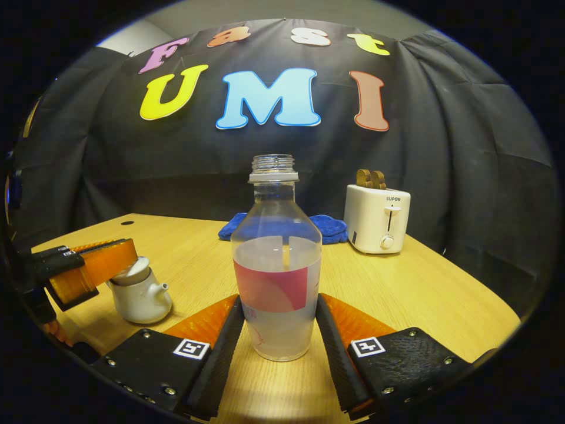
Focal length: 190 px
> Camera distance of pixel (239, 347)? No need to be exact. Reply in plain English.
Pixel (239, 347) is at a depth of 14 centimetres.
> Find the distance between pixel (140, 121) and the camera. No need to be exact. Reply in plain English.
The estimated depth of pixel (140, 121) from the camera is 57 centimetres.
> At what distance from the camera does pixel (419, 209) appear? No need to be exact. Reply in plain English.
The distance between the lens and pixel (419, 209) is 57 centimetres.
> I want to know how far pixel (239, 347) is from pixel (140, 121). No need to be exact. Reply in plain English.
A straight line from pixel (239, 347) to pixel (140, 121) would be 97 centimetres long.
> Given pixel (428, 294) and pixel (326, 323), return the one farther from the camera. Reply in plain English.
In terms of distance to the camera, between pixel (428, 294) and pixel (326, 323) the larger belongs to pixel (428, 294).
> Please report the distance between the lens and pixel (220, 112). No need to be exact. Reply in plain English.
Looking through the camera, pixel (220, 112) is about 56 centimetres away.
> Need depth of pixel (246, 116) from the camera. No need to be exact. Reply in plain English.
From the lens, pixel (246, 116) is about 56 centimetres away.
